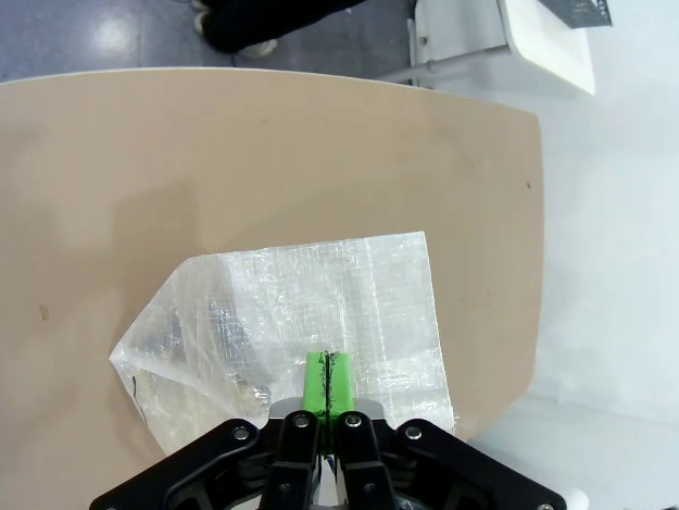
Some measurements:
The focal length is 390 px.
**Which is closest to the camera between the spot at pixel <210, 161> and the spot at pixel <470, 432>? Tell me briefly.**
It's the spot at pixel <210, 161>.

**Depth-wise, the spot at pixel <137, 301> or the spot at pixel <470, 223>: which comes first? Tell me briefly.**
The closer one is the spot at pixel <137, 301>.

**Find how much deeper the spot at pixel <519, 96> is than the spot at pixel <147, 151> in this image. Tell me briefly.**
Looks like 1.072 m.

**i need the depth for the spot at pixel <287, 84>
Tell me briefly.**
Looks like 0.375 m.

